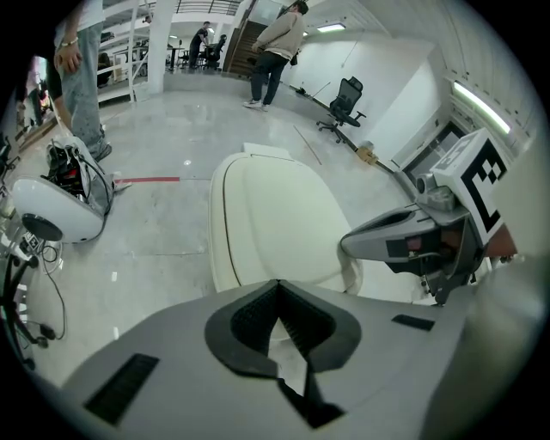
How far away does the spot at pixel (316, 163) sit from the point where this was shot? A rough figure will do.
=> Approximately 46 inches
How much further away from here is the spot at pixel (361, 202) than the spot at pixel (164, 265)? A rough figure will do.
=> Approximately 29 inches
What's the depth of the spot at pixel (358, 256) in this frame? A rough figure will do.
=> Approximately 5 inches
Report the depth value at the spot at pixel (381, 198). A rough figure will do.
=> Approximately 56 inches
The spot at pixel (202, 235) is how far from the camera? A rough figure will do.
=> Approximately 19 inches
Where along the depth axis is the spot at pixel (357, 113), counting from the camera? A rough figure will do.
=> Approximately 73 inches
